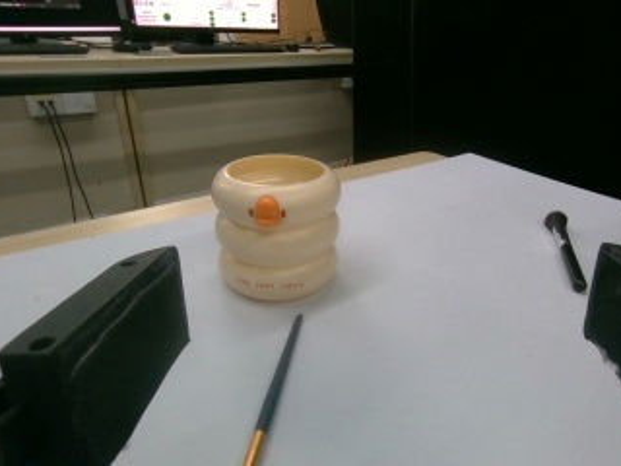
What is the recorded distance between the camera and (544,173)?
3.748 feet

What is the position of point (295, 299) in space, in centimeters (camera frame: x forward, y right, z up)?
(34.9, -1.1, -5.5)

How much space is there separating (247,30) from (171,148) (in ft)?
2.181

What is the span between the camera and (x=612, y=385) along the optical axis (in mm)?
262

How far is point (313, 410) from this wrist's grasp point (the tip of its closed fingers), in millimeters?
171

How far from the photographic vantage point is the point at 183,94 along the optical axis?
1.525m

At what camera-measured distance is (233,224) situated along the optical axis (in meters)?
0.326

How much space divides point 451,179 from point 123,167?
4.007ft

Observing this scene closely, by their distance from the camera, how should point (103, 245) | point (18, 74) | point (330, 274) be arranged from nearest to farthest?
point (330, 274), point (103, 245), point (18, 74)

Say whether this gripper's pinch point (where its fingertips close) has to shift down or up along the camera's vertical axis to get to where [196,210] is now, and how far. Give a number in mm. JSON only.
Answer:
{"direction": "up", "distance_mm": 37}

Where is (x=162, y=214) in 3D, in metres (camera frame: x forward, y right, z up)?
(0.546, -0.186, 0.023)

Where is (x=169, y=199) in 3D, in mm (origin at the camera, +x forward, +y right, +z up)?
(1636, -527, 129)

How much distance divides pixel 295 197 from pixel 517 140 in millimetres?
1117

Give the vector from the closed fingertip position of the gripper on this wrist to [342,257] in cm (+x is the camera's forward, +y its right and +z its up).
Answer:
(29.9, 1.3, -1.6)

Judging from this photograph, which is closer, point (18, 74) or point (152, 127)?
point (18, 74)

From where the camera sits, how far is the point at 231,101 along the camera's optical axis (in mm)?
1640

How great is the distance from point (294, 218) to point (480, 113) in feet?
3.912

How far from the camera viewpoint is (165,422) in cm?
24.7

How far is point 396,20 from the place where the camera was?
141.6 cm

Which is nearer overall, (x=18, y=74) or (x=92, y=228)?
(x=92, y=228)

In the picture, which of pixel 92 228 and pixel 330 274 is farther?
pixel 92 228

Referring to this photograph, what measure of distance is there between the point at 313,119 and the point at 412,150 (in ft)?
1.643

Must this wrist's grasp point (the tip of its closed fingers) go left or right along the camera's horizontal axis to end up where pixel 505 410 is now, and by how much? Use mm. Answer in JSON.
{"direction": "right", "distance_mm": 100}

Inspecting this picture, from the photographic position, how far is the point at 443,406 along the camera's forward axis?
0.824ft

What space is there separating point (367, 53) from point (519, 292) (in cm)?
126.5

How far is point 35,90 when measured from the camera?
0.952 m

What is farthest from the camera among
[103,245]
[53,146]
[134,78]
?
[53,146]
